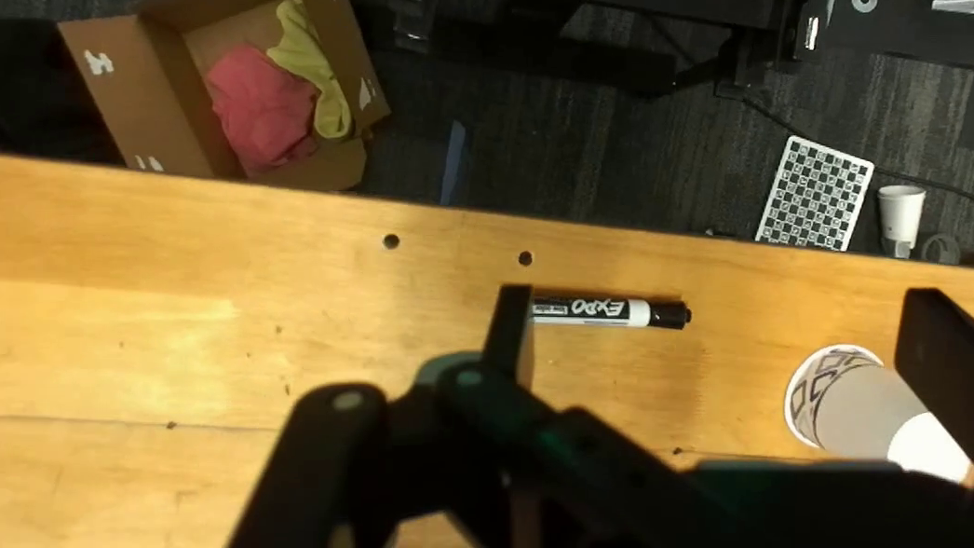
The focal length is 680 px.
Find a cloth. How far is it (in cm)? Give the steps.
Pixel: (299, 57)
Edge pixels: (276, 9), (335, 138)
Apparent size = sqrt((335 - 276)**2 + (138 - 9)**2) = 142 px
Real size ~ 25.0 cm
Distance from the camera = focal length * real size / apparent size = 680 * 25.0 / 142 = 119.7 cm
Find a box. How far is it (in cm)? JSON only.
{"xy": [145, 52], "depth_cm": 101.0}
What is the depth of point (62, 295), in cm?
38.5
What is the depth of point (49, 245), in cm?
38.2
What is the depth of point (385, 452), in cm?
10.6
